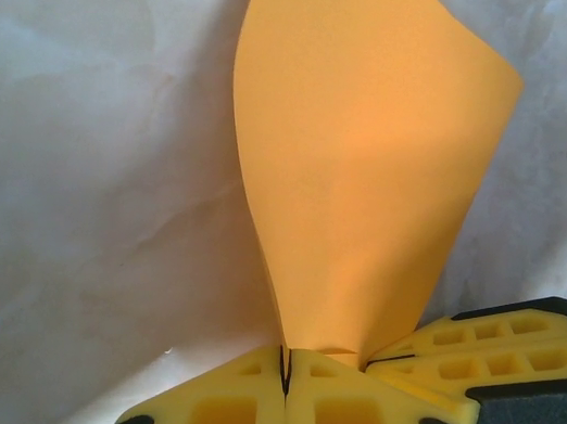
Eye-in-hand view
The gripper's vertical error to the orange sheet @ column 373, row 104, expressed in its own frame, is 46 millimeters up.
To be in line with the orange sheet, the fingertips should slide 25 millimeters right.
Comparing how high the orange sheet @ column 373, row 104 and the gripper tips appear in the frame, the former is higher.
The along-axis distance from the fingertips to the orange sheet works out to 58 millimeters.
